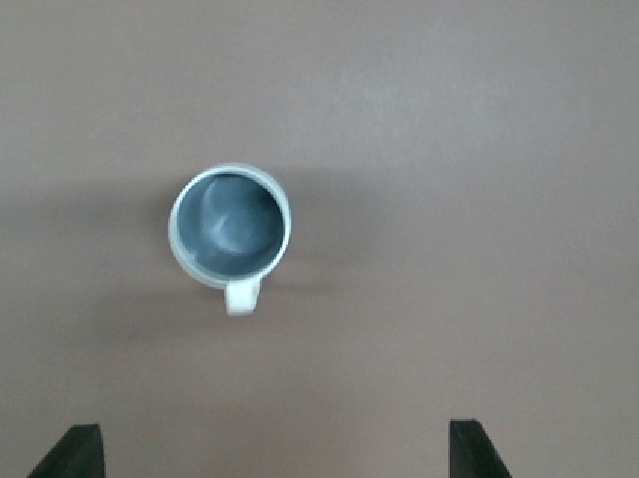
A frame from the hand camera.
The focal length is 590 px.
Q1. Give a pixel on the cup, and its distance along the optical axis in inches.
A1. (230, 221), 19 in

